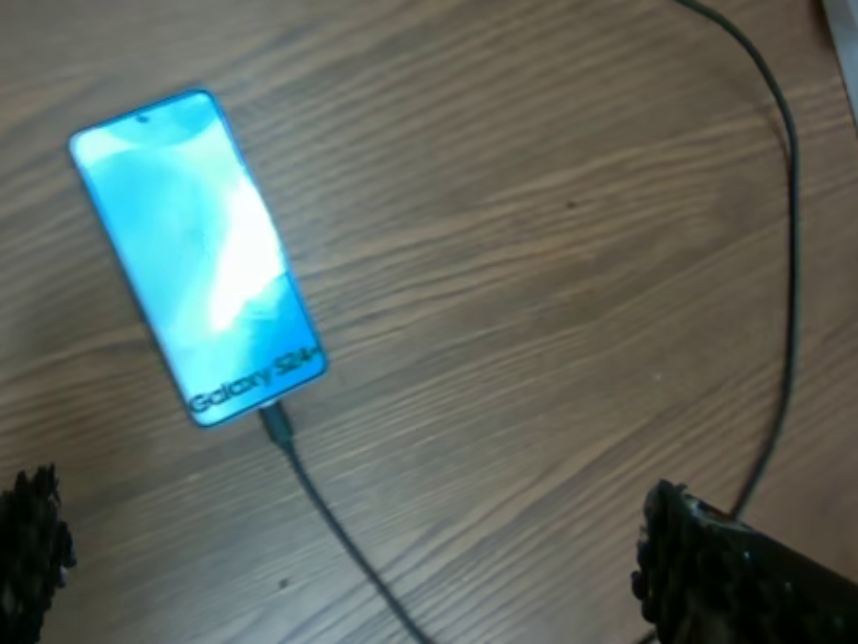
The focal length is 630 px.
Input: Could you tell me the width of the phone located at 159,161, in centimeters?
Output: about 7.4 centimeters
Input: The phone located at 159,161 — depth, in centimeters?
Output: about 30.3 centimeters
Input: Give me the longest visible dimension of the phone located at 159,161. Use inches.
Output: about 6.2 inches
